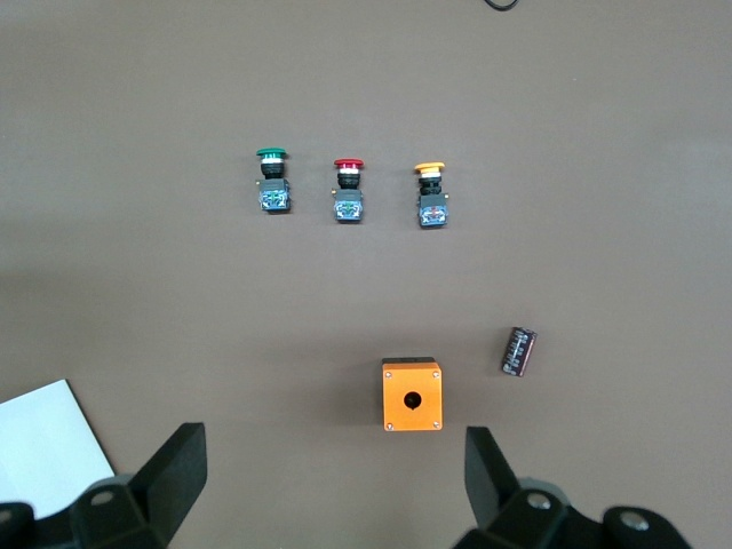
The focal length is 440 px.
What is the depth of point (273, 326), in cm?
60.6
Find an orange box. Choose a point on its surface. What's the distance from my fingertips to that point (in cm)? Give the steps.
Where the fingertips would meet: pixel (339, 437), depth ≈ 16.4 cm
Orange box: pixel (413, 380), depth ≈ 54.8 cm
Forward = object depth − fingertip depth = 54.8 − 16.4 = 38.4 cm
Right of the fingertips ≈ 6.6 cm
Down from the fingertips ≈ 6.9 cm
Distance = √(forward² + right² + down²) = √(38.4² + 6.6² + 6.9²) = 39.6 cm
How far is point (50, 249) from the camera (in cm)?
60.0
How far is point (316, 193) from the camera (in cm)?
59.3
